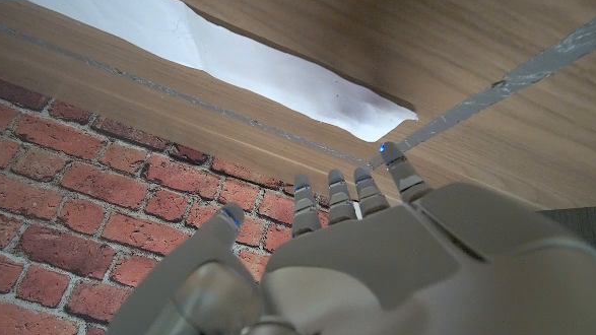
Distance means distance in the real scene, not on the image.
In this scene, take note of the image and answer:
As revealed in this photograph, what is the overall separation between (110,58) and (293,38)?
26.1cm

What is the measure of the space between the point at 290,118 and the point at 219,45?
0.363 ft

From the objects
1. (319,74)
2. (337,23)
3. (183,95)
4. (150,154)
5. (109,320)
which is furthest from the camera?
(150,154)

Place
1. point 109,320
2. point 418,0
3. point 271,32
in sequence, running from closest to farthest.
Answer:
point 418,0 < point 271,32 < point 109,320

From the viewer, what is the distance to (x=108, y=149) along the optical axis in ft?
1.739

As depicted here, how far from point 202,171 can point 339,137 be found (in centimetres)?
39.5

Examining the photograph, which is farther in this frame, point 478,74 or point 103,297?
point 103,297

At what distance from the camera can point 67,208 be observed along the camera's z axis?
0.484 m

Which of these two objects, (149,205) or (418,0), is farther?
(149,205)

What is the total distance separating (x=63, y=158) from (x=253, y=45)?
596 millimetres

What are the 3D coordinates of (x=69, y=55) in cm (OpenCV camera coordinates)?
(-31.6, -14.3, 30.8)

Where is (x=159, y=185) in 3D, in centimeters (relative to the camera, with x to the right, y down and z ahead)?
(-32.8, 3.9, 53.2)

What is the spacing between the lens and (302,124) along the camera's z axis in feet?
0.947

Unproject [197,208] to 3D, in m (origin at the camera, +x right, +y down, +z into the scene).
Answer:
(-0.238, 0.090, 0.532)

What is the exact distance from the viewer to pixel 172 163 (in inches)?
21.55

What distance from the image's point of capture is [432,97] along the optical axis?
0.617 ft

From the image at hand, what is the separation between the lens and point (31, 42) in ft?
1.010

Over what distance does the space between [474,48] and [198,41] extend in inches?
8.49

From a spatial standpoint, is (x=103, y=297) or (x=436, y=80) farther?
(x=103, y=297)

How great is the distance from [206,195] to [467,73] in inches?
20.69

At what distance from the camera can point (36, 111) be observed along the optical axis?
52.3 cm

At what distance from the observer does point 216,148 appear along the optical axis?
0.497 metres

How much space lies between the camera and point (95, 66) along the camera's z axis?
316mm
